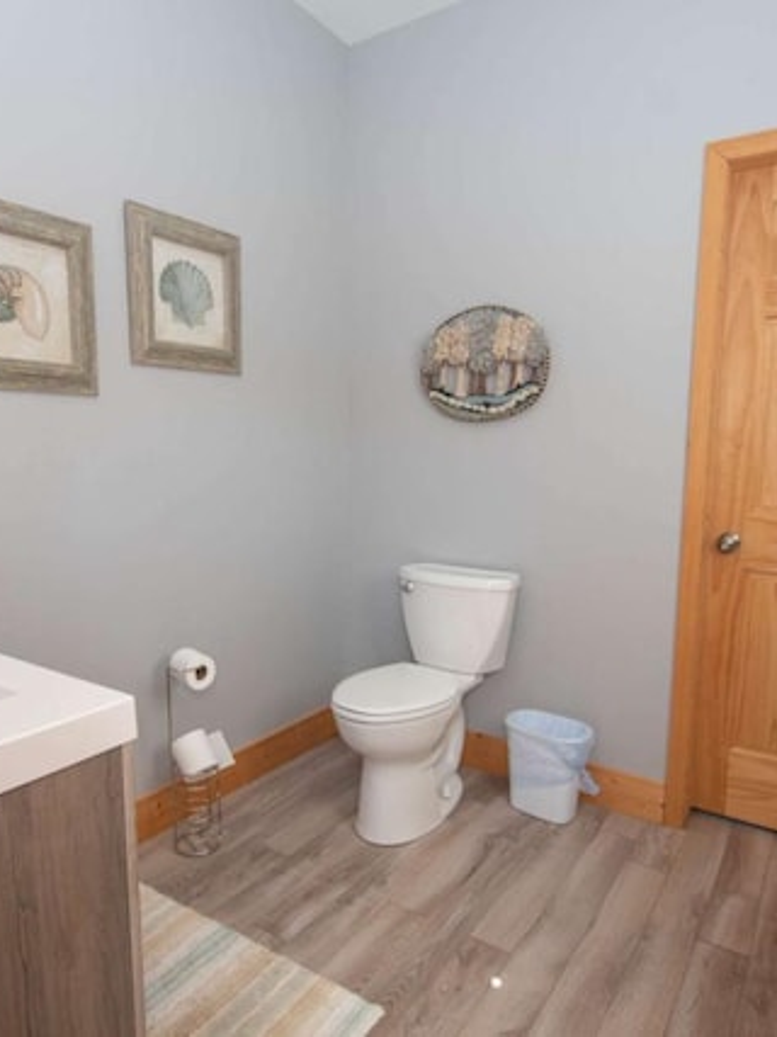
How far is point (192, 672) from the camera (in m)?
2.023
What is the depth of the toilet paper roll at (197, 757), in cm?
205.7
